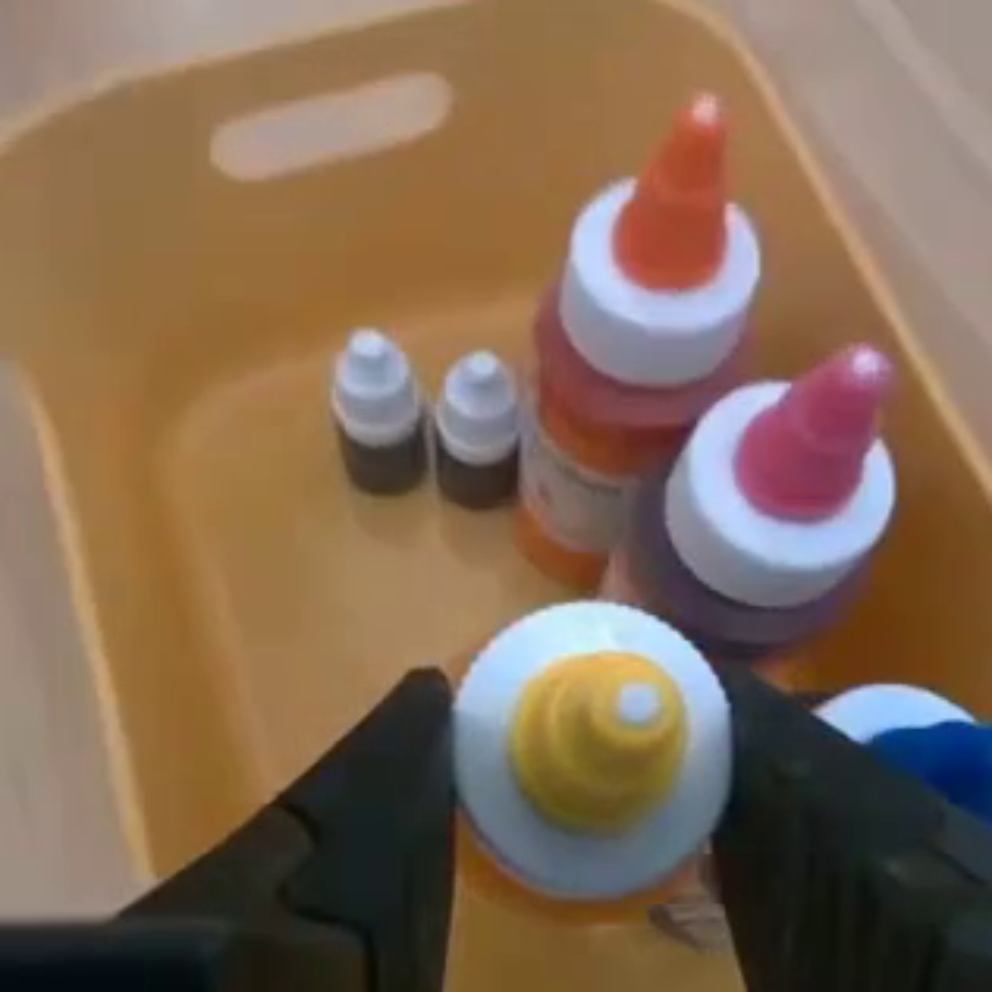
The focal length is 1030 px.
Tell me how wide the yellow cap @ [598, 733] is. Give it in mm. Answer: 16
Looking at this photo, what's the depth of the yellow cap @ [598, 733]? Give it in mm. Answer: 88
